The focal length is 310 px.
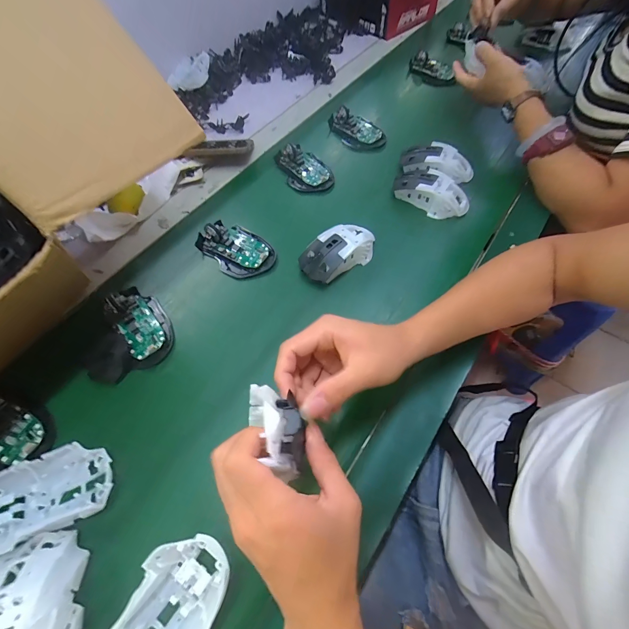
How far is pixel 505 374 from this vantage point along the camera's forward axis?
100.5cm

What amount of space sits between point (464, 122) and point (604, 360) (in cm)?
93.8

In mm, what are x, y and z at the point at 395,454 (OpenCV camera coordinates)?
(82, 142, 316)

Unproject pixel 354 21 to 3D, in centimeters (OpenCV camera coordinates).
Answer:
(9.7, -70.7, 75.8)

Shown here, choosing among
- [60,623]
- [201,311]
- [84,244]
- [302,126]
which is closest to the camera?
[60,623]

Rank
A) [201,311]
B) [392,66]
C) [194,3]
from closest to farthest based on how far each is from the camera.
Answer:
[201,311]
[392,66]
[194,3]

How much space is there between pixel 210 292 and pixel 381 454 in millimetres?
286

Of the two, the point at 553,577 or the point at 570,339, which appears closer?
the point at 553,577

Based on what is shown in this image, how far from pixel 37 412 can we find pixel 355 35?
0.96 m

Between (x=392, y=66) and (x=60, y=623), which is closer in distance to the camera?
(x=60, y=623)

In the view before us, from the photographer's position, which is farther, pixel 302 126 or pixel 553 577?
pixel 302 126

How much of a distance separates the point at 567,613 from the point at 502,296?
27.5cm

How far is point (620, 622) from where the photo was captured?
7.71 inches

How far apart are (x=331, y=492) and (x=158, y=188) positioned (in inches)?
19.41

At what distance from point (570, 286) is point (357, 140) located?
417mm

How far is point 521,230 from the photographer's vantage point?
0.44 meters

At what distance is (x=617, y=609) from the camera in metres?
0.20

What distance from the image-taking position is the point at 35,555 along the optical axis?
26.1 centimetres

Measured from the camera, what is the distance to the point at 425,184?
17.81 inches

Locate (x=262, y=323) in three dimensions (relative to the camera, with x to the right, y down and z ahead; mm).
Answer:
(-70, 12, 423)

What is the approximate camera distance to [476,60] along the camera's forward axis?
48.7cm

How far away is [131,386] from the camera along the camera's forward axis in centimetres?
36.3

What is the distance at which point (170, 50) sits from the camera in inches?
41.04
